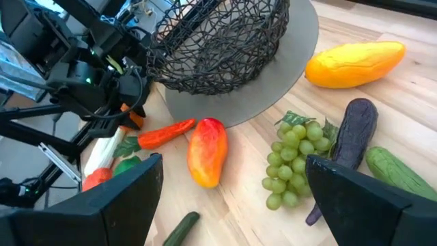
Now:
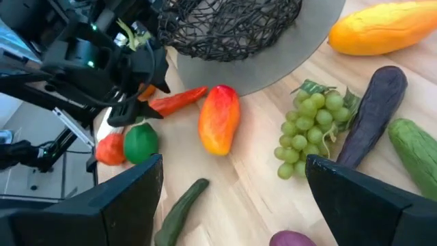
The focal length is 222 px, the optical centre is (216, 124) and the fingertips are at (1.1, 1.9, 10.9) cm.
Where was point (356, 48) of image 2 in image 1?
[331, 82]
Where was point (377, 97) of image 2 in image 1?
[352, 127]
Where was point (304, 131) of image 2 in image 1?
[289, 162]
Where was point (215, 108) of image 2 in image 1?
[203, 140]
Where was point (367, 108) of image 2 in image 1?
[344, 138]
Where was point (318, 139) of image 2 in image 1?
[302, 169]
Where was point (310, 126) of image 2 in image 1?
[294, 157]
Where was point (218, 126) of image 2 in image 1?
[207, 158]
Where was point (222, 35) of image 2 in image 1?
[208, 73]
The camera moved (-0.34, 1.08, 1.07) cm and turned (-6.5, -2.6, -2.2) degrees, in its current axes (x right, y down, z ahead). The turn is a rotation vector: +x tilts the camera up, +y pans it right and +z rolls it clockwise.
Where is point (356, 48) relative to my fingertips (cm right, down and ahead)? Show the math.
Same point in image 1: (331, 82)
Lens distortion: small
Without the rotation = (331, 82) rotated by (6.5, 2.6, 2.2) degrees = (350, 59)
Parallax in y = 59 - 48 = 11 px
Pixels from centre = 59 - 124 = -65 px
Depth = (focal length × move down - pixels from centre × move ahead) / parallax = (222 × 1.08 - (-65) × 1.07) / 11 = (239.76 - (-69.55)) / 11 = 309.31 / 11 = 28.1 cm
Right of the camera ≈ 17.9 cm
Down from the camera ≈ -9.8 cm
Offset = (right, down, depth) - fingertips = (17.9, -9.8, 28.1) - (1.1, 1.9, 10.9) = (16.8, -11.7, 17.2) cm
Between the fingers? no
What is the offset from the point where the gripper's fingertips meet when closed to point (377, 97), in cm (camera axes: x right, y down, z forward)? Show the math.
Same point in image 1: (352, 127)
Lens distortion: small
Without the rotation = (352, 127) rotated by (6.5, 2.6, 2.2) degrees = (367, 107)
Parallax in x = 367 - 377 = -10 px
Pixels from centre = 367 - 216 = 151 px
Depth = (focal length × move right - pixels from centre × move ahead) / parallax = (222 × (-0.34) - 151 × 1.07) / (-10) = (-75.48 - 161.57) / (-10) = -237.05 / (-10) = 23.7 cm
Right of the camera ≈ 17.3 cm
Down from the camera ≈ -3.0 cm
Offset = (right, down, depth) - fingertips = (17.3, -3.0, 23.7) - (1.1, 1.9, 10.9) = (16.2, -4.9, 12.8) cm
Between the fingers? no
